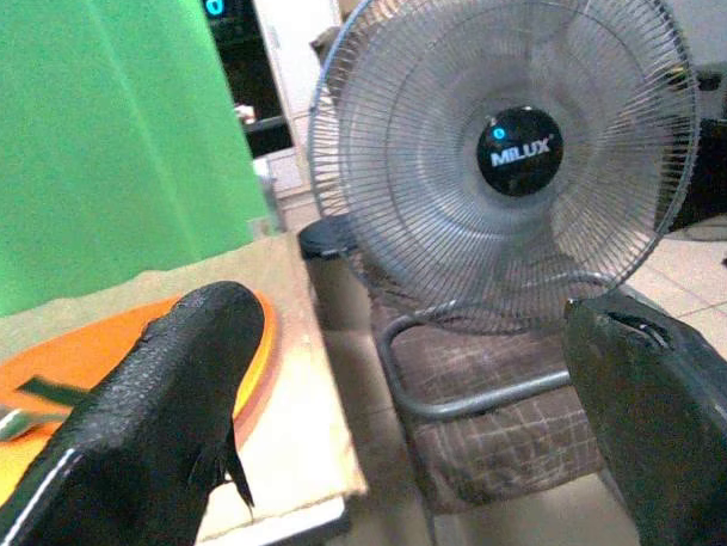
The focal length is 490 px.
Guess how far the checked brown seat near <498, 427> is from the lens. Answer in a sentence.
From where the picture was taken, the checked brown seat near <498, 427> is about 54.9 cm away.

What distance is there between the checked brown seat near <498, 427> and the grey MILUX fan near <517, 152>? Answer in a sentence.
A string stretched from the checked brown seat near <498, 427> to the grey MILUX fan near <517, 152> would measure 30.5 cm.

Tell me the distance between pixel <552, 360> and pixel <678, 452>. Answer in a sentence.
The vector from pixel <552, 360> to pixel <678, 452> has a length of 56.1 cm.

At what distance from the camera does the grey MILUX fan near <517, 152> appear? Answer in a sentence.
The image puts the grey MILUX fan near <517, 152> at a depth of 48.5 cm.

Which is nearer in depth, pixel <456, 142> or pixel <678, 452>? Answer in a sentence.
In the depth comparison of pixel <456, 142> and pixel <678, 452>, the closer one is pixel <678, 452>.

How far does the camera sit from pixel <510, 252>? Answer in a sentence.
Judging by eye, pixel <510, 252> is 55.7 cm from the camera.

